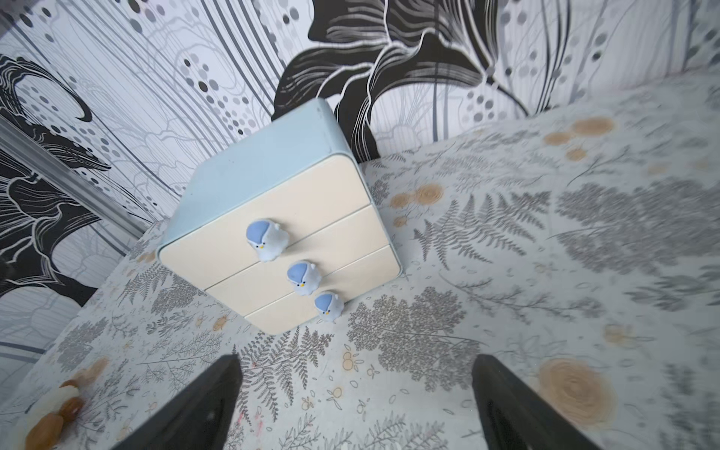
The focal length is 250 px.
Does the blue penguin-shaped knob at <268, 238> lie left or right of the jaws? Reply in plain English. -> Horizontally, the blue penguin-shaped knob at <268, 238> is offset from the gripper to the left.
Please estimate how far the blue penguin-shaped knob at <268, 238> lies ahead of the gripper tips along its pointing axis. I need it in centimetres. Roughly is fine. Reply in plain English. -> The axial distance from the jaws to the blue penguin-shaped knob at <268, 238> is 10 cm.
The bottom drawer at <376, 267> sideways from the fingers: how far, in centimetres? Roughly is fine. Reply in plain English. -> Relative to the jaws, the side-to-side position of the bottom drawer is 2 cm to the right.
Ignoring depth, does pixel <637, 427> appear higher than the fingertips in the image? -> No.
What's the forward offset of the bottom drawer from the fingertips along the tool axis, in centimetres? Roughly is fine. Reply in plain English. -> Along where the gripper points, the separation between its tips and the bottom drawer is 15 cm.
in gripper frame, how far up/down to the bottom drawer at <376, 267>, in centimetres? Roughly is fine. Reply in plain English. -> In the gripper frame, the vertical correction needed to align with the bottom drawer at <376, 267> is 7 cm down.
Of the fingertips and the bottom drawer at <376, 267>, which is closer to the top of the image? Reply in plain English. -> The bottom drawer at <376, 267> is closer to the top edge than the fingertips.
